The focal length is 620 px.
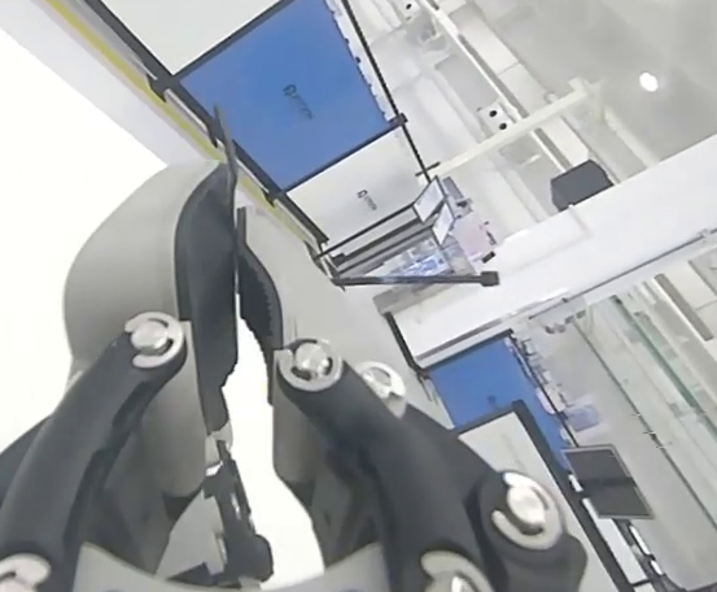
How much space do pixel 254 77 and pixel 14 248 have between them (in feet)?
8.66

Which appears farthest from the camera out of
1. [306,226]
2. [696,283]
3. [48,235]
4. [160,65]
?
[696,283]

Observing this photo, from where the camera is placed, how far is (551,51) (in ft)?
19.68

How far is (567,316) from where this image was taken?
13.879ft

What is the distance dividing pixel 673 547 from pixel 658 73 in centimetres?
375.6

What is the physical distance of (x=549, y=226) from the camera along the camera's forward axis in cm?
421.3

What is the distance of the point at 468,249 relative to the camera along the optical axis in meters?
4.41

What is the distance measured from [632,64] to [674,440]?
3.13m

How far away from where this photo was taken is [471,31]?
614.2 centimetres

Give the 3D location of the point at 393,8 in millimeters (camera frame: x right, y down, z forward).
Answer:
(396, -3050, 6059)

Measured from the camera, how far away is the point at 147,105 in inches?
97.59

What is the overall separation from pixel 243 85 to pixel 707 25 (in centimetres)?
373.6

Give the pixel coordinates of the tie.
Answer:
(223, 160)

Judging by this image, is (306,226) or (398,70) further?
(398,70)

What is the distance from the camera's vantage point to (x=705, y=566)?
5390 mm

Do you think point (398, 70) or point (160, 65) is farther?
point (398, 70)

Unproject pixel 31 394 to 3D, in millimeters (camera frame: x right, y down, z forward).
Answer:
(-185, 58, 313)

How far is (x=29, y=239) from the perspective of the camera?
36.7 centimetres
